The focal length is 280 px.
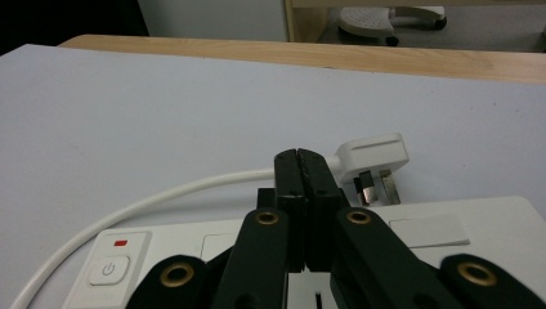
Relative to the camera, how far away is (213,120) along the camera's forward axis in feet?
0.819

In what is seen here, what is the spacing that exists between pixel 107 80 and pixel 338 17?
1.664 metres

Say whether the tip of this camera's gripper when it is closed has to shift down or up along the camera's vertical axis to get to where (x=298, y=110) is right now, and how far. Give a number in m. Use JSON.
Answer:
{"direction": "up", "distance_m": 0.044}

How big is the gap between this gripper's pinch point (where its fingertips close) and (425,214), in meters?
0.067

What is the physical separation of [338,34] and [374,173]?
1.769m

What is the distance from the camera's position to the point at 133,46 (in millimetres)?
470

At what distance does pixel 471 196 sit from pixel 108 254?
0.646ft

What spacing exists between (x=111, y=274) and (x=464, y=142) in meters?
0.221

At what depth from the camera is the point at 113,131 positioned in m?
0.261

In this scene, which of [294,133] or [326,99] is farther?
[326,99]

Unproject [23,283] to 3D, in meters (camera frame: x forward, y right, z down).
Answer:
(0.162, -0.144, 0.075)

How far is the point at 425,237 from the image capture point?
11.9 cm

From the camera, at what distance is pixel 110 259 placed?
0.440ft

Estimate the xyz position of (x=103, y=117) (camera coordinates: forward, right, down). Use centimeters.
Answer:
(28.3, -17.2, -3.7)

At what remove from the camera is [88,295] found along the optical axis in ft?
0.406

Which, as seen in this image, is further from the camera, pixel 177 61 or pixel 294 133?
pixel 177 61

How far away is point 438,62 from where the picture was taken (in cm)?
29.7

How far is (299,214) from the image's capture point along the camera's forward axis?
3.07 inches

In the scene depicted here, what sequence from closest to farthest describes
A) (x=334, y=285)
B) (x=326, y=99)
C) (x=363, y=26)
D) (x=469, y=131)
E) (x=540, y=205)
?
(x=334, y=285), (x=540, y=205), (x=469, y=131), (x=326, y=99), (x=363, y=26)

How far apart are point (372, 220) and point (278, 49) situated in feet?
1.143

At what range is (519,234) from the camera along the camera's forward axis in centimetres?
11.5

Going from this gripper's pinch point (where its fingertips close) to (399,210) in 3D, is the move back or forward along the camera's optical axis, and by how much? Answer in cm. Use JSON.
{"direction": "forward", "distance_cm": 1.9}

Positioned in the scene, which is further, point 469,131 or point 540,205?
point 469,131

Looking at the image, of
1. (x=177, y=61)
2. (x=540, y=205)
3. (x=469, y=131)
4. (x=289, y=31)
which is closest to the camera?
(x=540, y=205)

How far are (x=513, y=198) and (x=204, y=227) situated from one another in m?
0.146

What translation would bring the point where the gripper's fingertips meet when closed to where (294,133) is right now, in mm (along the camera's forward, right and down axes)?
(108, 8, -23)

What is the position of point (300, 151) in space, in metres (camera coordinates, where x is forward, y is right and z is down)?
(0.109, 0.011, -0.001)
